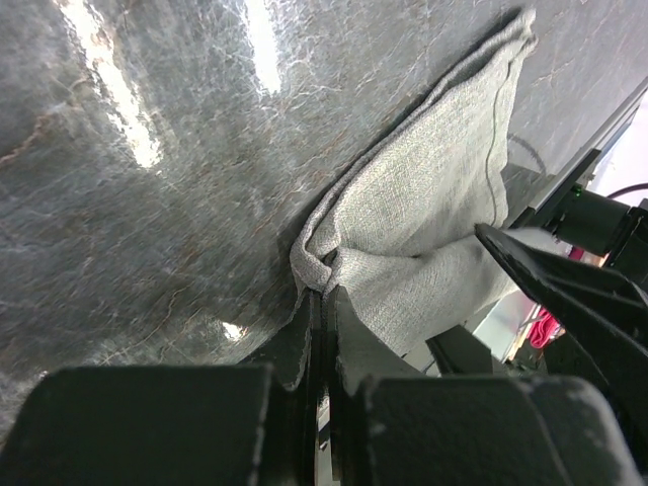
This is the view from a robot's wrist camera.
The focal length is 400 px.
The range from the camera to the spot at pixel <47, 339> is 87 mm.
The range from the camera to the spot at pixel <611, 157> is 620 mm.
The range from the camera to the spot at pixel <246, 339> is 143 mm.
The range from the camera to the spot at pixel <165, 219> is 96 mm.
